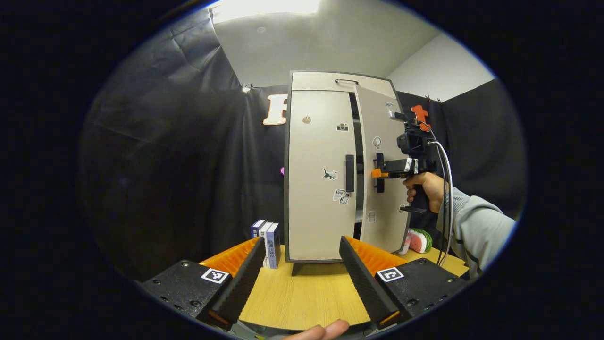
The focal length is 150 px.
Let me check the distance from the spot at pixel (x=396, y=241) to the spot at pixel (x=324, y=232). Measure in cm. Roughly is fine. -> 32 centimetres
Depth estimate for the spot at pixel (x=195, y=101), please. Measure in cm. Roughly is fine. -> 42 centimetres
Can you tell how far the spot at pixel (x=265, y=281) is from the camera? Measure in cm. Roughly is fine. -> 48 centimetres
